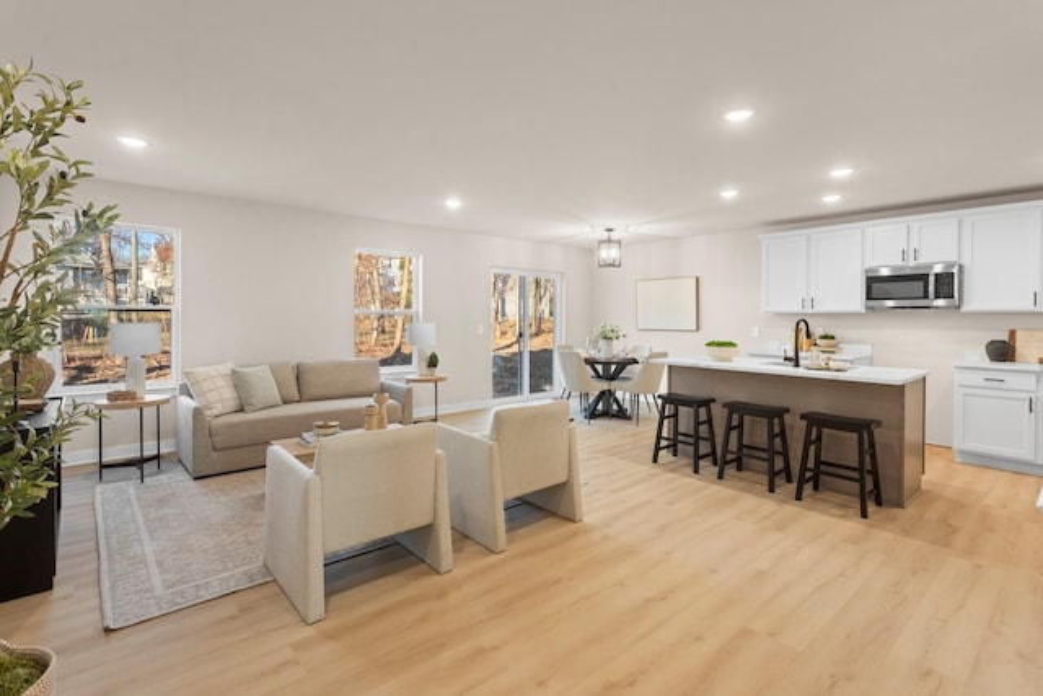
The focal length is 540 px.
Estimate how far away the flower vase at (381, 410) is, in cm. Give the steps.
Edges: (381, 392), (381, 429)
True span ≈ 20.8 cm
Span in pixels = 429 − 392 = 37 px
Depth = focal length × true span / span in pixels = 540 × 20.8 / 37 = 303.6 cm
